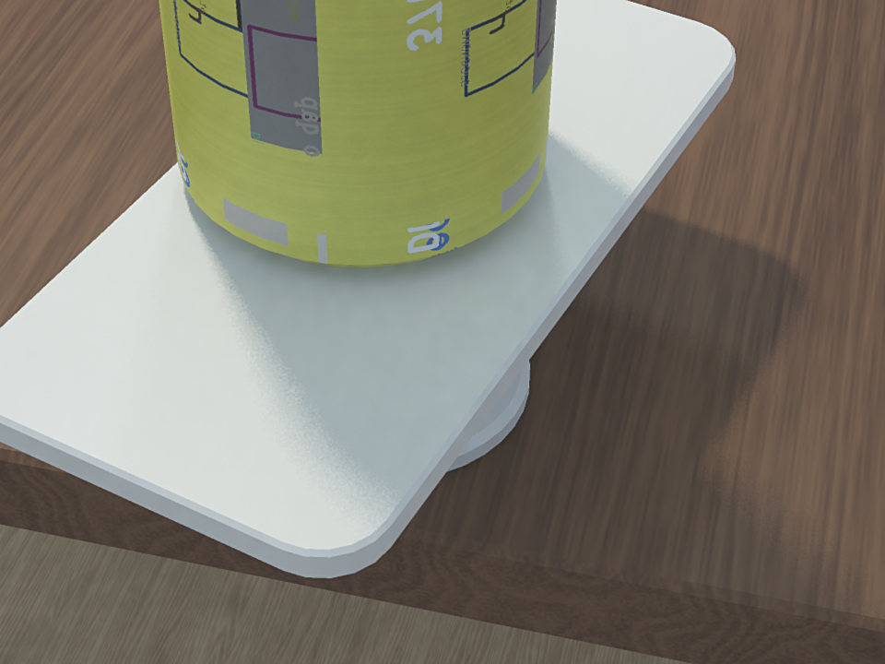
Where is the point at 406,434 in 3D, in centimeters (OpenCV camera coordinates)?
(-0.7, 2.0, 34.3)

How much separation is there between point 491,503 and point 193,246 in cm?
9.1

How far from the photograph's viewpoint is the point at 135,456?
33.8cm

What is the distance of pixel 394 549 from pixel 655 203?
0.137m

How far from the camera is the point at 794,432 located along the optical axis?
42.8cm

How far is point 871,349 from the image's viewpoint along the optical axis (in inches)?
17.68

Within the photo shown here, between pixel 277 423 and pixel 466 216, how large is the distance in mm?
61

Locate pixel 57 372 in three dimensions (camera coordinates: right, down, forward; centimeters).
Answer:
(-7.7, 0.8, 35.5)

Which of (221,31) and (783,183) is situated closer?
(221,31)

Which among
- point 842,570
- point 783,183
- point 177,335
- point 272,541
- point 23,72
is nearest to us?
point 272,541

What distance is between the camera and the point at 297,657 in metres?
1.363

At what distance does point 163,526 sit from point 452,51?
0.484 ft

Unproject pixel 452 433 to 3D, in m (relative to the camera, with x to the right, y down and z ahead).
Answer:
(0.002, 0.020, 0.344)

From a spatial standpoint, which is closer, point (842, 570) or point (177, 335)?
point (177, 335)

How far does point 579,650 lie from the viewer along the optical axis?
137.0 cm

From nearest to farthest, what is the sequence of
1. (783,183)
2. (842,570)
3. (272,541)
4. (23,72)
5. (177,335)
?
(272,541) → (177,335) → (842,570) → (783,183) → (23,72)

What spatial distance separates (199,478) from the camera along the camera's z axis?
335mm

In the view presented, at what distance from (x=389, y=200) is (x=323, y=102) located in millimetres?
27

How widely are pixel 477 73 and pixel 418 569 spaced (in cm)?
12.5

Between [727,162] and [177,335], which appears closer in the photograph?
[177,335]

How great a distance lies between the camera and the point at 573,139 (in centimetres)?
41.1

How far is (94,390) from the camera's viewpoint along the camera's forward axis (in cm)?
35.1

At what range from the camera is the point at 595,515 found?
0.408m
